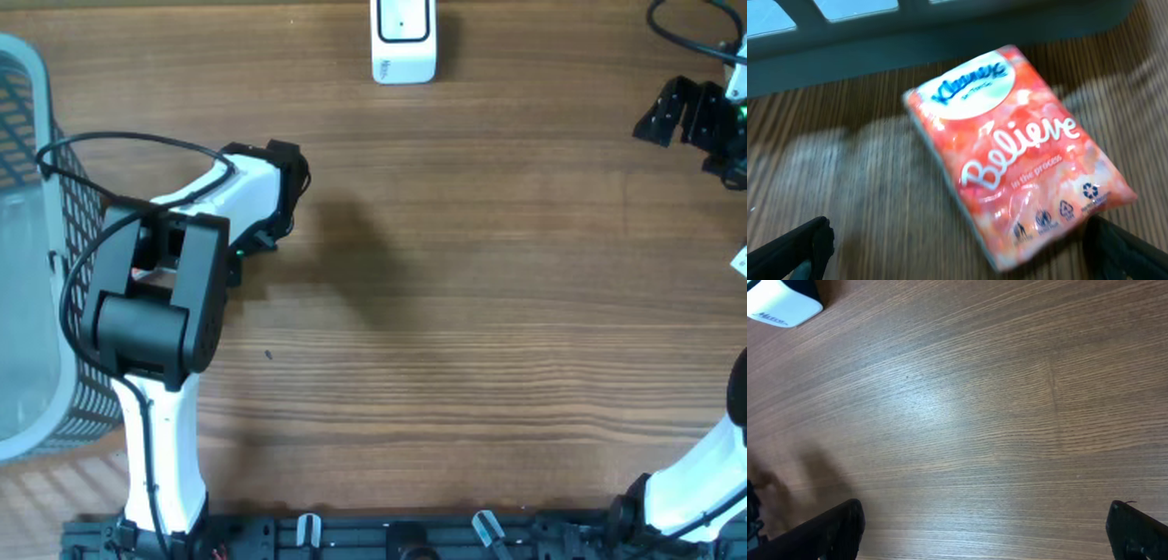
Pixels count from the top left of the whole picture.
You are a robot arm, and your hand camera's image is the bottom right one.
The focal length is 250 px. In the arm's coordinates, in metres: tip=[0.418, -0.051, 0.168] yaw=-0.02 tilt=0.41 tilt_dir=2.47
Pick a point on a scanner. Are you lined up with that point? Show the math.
Scanner: at (781, 304)
Going straight down, the gripper lands at: (1043, 424)
Gap right in the picture ≈ -0.316 m
Gap up in the picture ≈ 0.133 m
Picture right, in the arm's axes = (cos(yaw), sin(yaw)) = (cos(-0.02), sin(-0.02)) = (1.000, -0.020)
Picture up, in the arm's axes = (-sin(yaw), cos(yaw)) = (0.020, 1.000)
Move = gap right * picture right + gap up * picture up = -0.316 * (1.000, -0.020) + 0.133 * (0.020, 1.000) = (-0.313, 0.139) m
Goal = tip + move = (0.418, -0.051) + (-0.313, 0.139) = (0.105, 0.088) m
Length of the move = sqrt((-0.313)^2 + 0.139^2) = 0.342 m
Lined up (within 0.02 m)? 0.342 >= 0.02, so no
